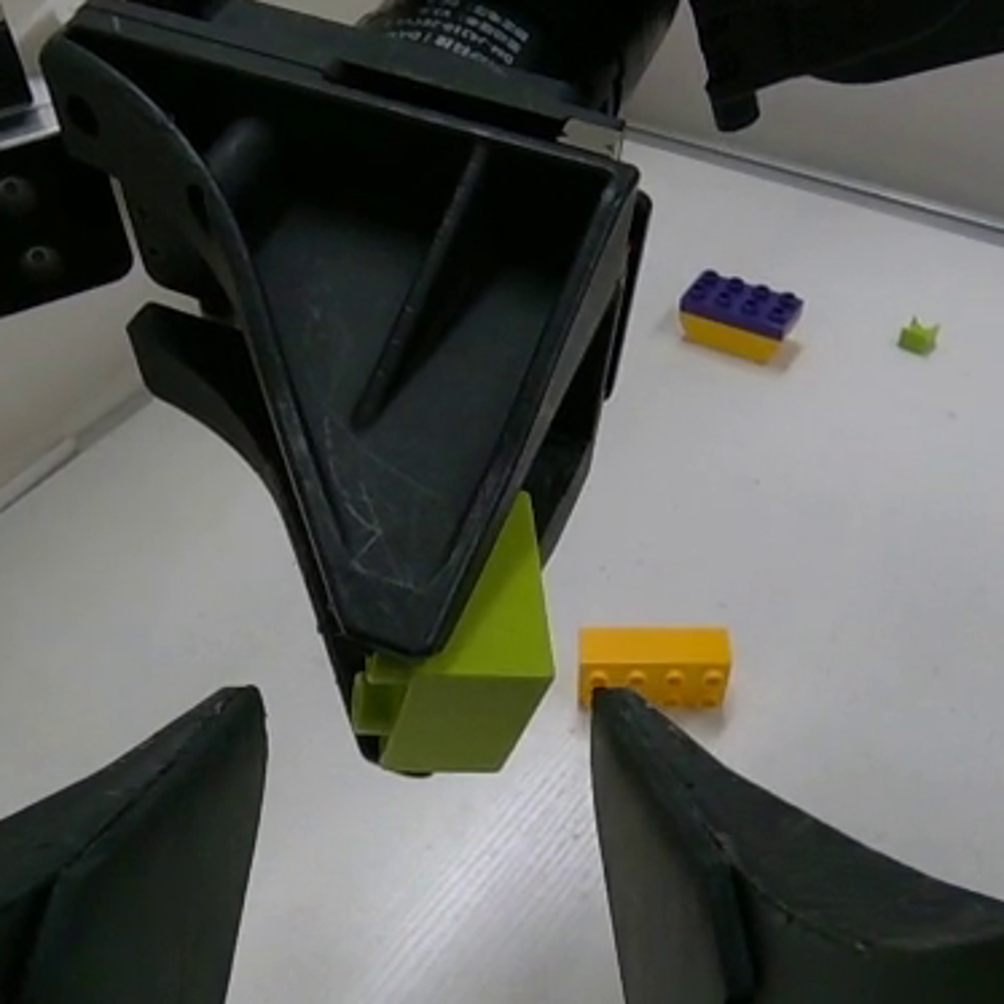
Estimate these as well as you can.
Would cropping away the right half of this picture keep the purple-on-yellow lego at (742, 315) in view?

no

If the lime lego at (468, 661) is dragged toward the purple-on-yellow lego at (742, 315), which side of the lime lego at (468, 661) leads, right or left?

right

With a depth crop keeping only points farther than some threshold, which of the lime lego at (468, 661) or the purple-on-yellow lego at (742, 315) could be kept while the other is removed?

the purple-on-yellow lego

If a portrait-mode effect kept the foreground crisp and blurred the background, which of the purple-on-yellow lego at (742, 315) or the lime lego at (468, 661) would end up blurrier?

the purple-on-yellow lego

